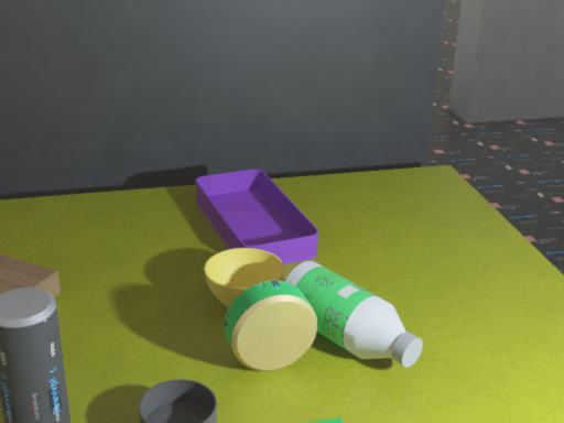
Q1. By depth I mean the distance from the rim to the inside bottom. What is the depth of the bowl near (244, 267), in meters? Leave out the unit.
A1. 0.038

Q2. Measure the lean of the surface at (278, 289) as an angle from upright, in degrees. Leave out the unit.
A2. 82

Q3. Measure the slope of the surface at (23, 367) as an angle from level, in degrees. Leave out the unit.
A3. 90

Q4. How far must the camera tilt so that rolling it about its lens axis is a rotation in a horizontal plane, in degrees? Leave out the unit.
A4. 63

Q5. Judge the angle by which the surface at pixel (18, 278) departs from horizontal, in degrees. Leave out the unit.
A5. 0

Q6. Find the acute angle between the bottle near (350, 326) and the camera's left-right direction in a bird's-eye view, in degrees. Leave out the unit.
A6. 47

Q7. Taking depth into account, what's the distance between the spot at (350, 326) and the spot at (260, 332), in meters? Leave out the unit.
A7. 0.089

